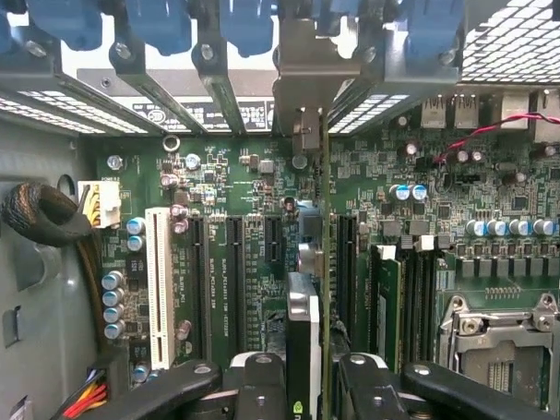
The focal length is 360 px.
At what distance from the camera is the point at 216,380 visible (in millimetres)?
93

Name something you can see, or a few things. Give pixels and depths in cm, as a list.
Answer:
- green motherboard (231, 259): 20.2 cm
- gpu (302, 348): 12.1 cm
- blue slot latches (161, 20): 7.8 cm

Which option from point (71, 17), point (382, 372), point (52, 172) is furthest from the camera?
point (52, 172)

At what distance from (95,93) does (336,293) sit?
0.152 metres

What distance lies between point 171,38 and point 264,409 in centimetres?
8.5

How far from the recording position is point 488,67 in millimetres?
146

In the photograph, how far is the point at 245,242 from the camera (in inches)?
7.99

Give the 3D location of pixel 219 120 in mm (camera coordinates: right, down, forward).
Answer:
(-33, -49, 200)

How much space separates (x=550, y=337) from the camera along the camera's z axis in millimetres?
209

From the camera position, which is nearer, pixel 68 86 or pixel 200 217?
pixel 68 86

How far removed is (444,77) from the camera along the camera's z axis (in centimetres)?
9.4

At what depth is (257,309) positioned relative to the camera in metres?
0.205

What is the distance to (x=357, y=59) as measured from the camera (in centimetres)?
9.3

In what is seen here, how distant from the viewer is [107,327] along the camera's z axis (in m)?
0.196

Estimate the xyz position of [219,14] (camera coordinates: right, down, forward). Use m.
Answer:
(-0.014, -0.046, 0.085)

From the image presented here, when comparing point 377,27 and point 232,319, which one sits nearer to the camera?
point 377,27

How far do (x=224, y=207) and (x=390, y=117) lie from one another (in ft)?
0.325

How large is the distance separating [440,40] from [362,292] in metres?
0.151
